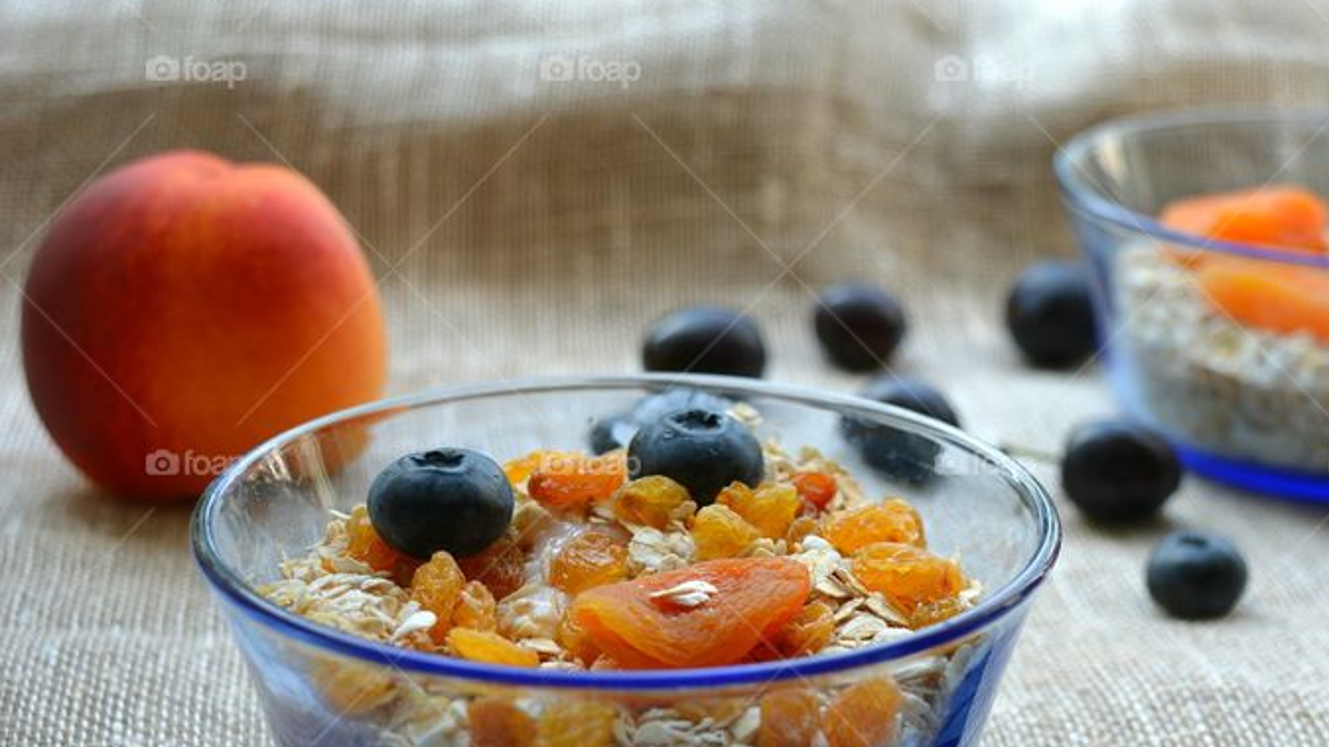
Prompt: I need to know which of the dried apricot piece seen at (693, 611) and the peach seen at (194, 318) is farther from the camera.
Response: The peach, I'd say.

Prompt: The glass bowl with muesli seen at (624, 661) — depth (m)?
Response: Roughly 0.362 metres from the viewpoint.

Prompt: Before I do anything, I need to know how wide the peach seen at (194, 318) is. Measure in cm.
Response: Something like 6.2 centimetres.

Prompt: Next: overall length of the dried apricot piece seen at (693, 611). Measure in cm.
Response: 2.8 centimetres, roughly.

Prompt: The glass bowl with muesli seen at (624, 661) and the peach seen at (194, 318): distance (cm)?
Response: It's about 17.8 centimetres.

